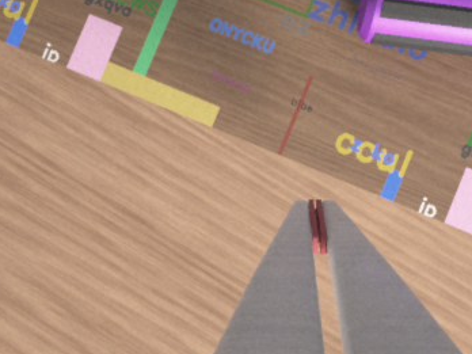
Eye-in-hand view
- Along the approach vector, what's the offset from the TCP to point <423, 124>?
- 4.1 centimetres.
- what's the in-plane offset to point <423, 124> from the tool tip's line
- Right 4.9 centimetres; up 1.7 centimetres.
